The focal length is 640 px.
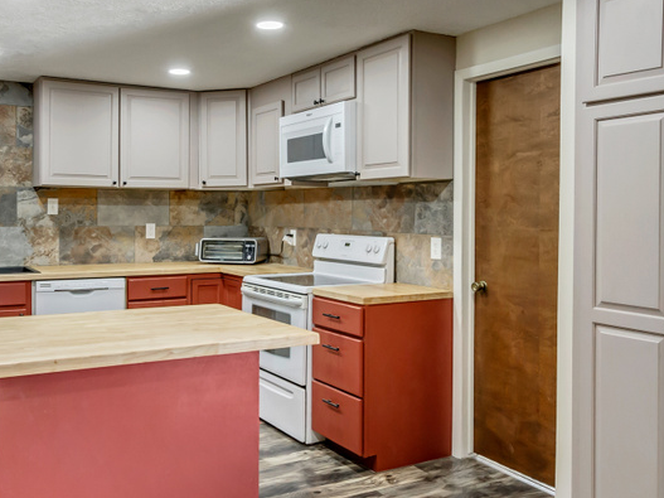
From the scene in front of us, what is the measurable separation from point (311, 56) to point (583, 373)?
90.8 inches

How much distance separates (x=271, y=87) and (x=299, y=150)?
77 centimetres

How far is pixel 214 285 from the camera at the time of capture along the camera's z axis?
459 cm

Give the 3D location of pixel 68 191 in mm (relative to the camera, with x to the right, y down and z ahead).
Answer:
(-1967, -431, 4520)

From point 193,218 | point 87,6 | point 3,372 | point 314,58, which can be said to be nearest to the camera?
point 3,372

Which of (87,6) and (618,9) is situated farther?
(87,6)

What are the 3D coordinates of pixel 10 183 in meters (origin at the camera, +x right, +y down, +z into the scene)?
(-2.29, -0.46, 4.26)

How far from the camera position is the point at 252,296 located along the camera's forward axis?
4003 mm

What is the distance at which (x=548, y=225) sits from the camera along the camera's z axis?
3.13 metres

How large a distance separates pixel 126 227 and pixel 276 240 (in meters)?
1.19

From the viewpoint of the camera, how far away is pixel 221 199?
5.26 m

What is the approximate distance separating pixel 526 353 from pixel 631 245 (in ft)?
3.69

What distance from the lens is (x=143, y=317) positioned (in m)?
2.33

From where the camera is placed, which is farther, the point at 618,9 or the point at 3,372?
the point at 618,9

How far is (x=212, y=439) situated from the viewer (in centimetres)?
217

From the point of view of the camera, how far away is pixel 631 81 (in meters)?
2.25

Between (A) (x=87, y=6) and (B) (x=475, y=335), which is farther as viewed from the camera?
(B) (x=475, y=335)

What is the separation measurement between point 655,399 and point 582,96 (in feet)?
3.44

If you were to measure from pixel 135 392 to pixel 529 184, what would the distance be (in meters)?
2.11

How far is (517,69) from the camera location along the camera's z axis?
3.20m

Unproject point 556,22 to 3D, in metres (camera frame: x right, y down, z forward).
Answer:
(0.99, -1.03, 2.98)

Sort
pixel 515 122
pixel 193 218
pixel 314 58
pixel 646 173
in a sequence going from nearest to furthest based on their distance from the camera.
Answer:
pixel 646 173 < pixel 515 122 < pixel 314 58 < pixel 193 218

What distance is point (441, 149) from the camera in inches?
136
